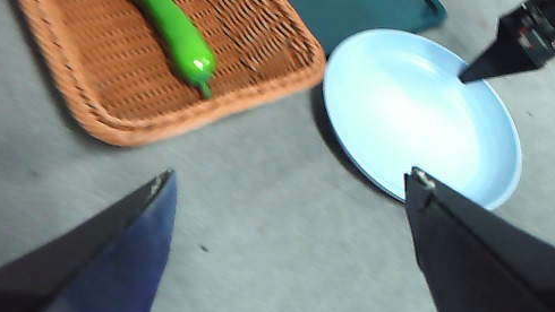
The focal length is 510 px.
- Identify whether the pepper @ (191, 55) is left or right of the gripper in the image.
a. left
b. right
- a.
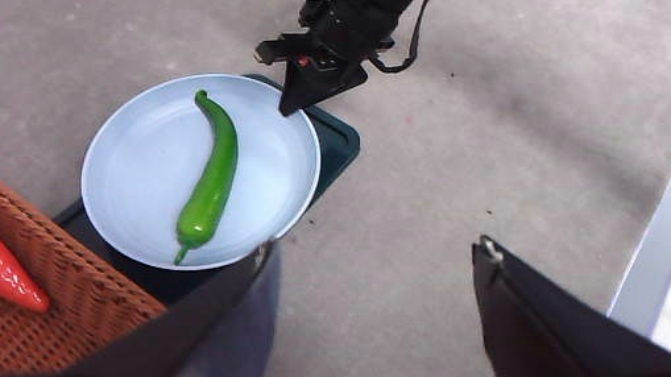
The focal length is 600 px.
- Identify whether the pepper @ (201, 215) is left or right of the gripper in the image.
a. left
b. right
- a.
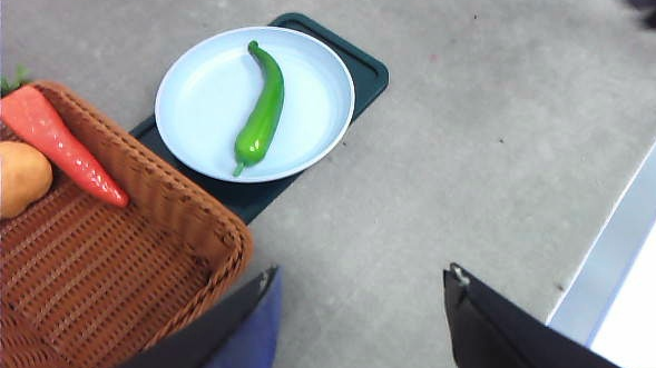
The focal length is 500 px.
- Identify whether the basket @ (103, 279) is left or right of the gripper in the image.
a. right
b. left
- b.
